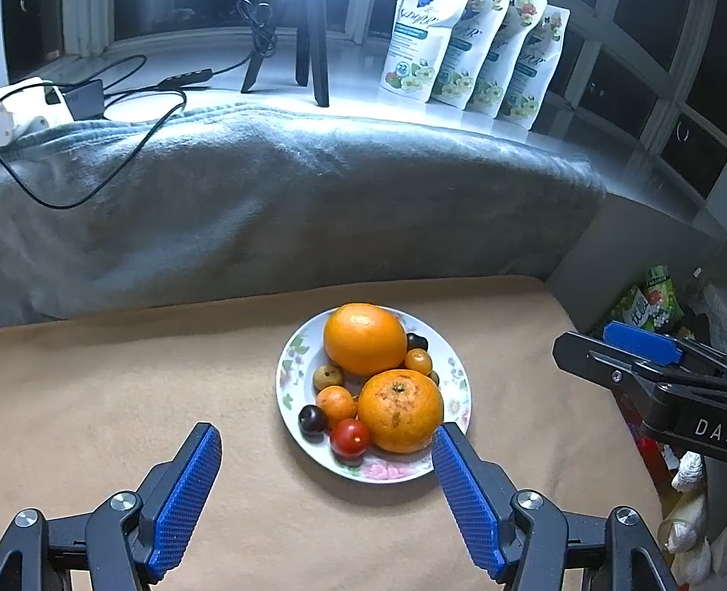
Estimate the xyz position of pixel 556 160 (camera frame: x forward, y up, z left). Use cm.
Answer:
(37.4, 16.6, -23.5)

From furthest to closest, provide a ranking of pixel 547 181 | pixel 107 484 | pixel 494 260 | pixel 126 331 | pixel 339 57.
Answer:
pixel 339 57
pixel 494 260
pixel 547 181
pixel 126 331
pixel 107 484

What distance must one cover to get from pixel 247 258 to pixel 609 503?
463mm

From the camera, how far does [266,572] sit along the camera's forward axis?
0.657 feet

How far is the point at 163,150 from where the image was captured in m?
0.227

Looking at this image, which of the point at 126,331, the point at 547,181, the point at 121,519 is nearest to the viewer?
the point at 121,519

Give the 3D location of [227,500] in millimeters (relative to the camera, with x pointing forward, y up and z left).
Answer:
(231, -156, 102)

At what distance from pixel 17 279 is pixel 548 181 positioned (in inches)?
22.54

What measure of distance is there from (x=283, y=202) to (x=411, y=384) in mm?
176

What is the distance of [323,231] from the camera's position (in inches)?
12.59

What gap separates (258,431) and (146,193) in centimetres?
21.5

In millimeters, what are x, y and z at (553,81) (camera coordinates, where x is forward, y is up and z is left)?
(1021, 786, -704)

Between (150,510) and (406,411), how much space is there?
21.9 centimetres

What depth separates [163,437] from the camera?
0.251 metres

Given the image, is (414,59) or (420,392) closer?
(420,392)

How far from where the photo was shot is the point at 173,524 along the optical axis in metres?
0.063

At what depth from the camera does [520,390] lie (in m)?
0.364

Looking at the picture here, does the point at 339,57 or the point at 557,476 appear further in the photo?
the point at 339,57

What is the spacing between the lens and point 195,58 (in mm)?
472

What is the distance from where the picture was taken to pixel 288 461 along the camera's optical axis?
10.45 inches

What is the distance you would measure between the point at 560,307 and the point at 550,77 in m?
0.342

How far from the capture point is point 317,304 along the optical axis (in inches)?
14.72
